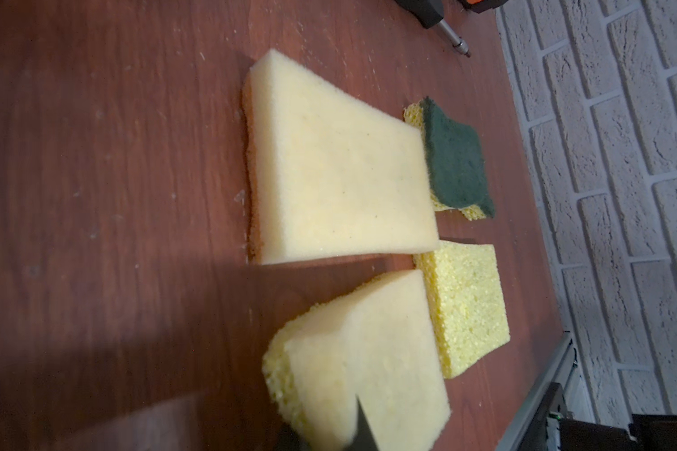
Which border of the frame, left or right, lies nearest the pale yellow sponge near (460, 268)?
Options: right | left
right
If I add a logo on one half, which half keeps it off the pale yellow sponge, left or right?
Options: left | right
left
